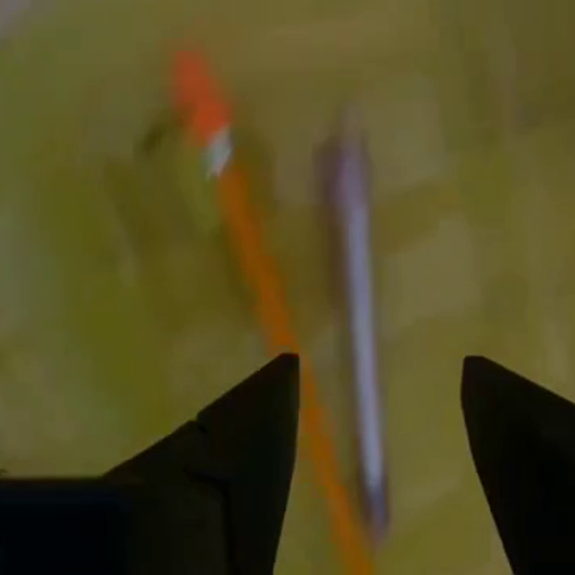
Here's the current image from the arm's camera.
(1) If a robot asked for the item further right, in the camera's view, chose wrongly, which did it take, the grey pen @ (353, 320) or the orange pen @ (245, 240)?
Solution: the orange pen
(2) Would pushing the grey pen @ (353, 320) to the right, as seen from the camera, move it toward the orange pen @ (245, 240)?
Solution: no
